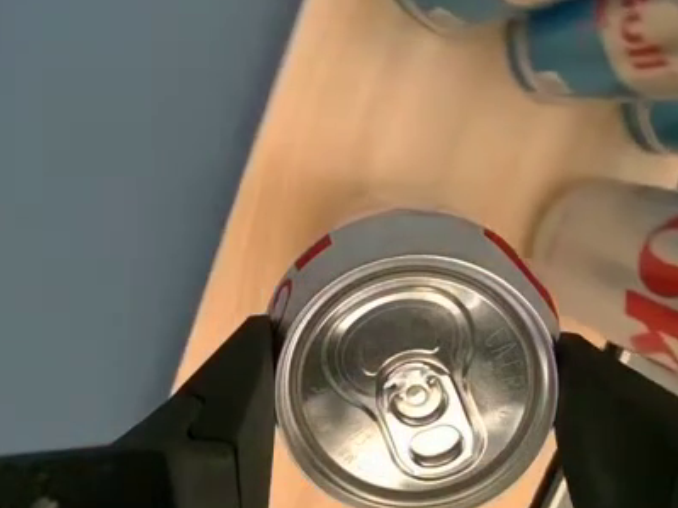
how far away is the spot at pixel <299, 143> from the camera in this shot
8.9 inches
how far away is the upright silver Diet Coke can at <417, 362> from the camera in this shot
3.9 inches
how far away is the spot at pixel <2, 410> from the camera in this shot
10.0 inches
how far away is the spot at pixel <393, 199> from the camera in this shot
9.4 inches
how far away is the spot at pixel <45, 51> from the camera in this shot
9.4 inches
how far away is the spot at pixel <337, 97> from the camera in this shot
8.9 inches
